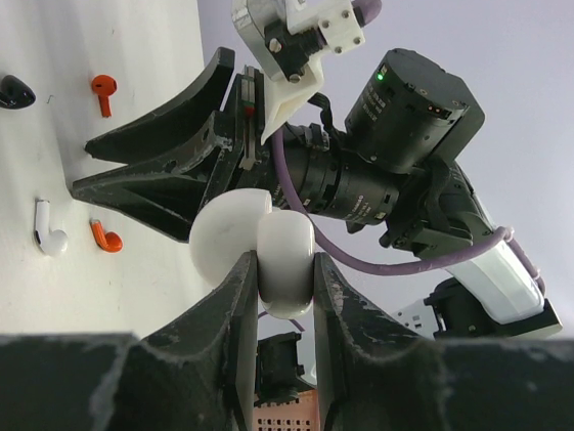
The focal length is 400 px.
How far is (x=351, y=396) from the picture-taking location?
0.232ft

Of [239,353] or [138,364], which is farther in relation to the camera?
[239,353]

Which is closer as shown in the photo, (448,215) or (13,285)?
(13,285)

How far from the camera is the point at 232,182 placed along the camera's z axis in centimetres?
23.3

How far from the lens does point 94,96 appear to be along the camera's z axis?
0.959 ft

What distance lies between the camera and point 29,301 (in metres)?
0.208

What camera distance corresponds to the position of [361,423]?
65mm

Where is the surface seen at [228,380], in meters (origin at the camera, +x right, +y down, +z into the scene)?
(-0.011, 0.030, 0.074)

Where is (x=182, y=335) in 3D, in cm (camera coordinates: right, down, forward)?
(-2.0, 2.3, 7.6)

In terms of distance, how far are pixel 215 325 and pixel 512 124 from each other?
87.6cm

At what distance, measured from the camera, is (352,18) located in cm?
16.3

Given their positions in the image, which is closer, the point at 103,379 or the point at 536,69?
the point at 103,379

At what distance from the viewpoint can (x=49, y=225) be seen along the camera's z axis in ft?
0.753

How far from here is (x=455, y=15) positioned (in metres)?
0.733

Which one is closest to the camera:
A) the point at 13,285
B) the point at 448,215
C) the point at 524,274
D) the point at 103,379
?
the point at 103,379

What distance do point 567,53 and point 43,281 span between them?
0.929 m

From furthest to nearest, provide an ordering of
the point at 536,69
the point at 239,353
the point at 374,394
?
the point at 536,69
the point at 239,353
the point at 374,394

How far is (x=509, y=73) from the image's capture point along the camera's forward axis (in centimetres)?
76.2

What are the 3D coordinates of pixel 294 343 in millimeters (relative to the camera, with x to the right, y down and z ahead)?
(11, 187, 588)

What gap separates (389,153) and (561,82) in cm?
75.0

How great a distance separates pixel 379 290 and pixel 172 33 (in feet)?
2.096

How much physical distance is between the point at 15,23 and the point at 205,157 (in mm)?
122

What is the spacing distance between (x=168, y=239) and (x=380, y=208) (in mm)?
270
